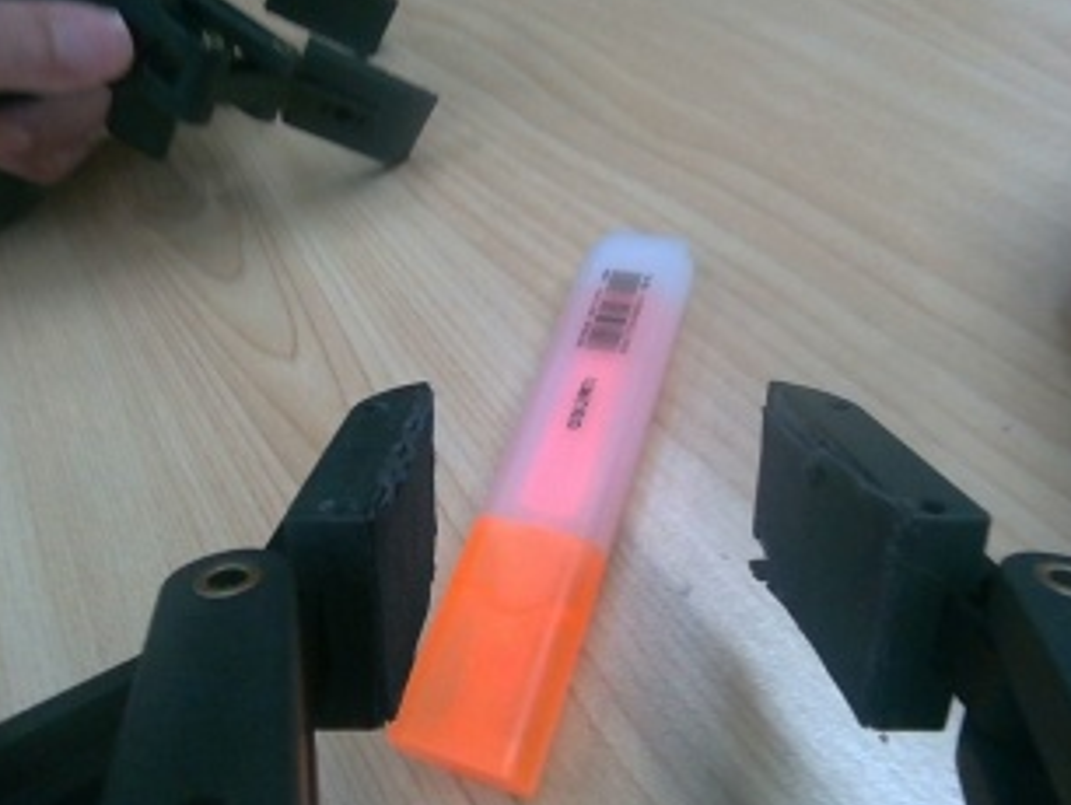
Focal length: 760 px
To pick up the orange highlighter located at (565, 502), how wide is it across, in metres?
0.023 m
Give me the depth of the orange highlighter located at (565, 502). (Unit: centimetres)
13.9 cm
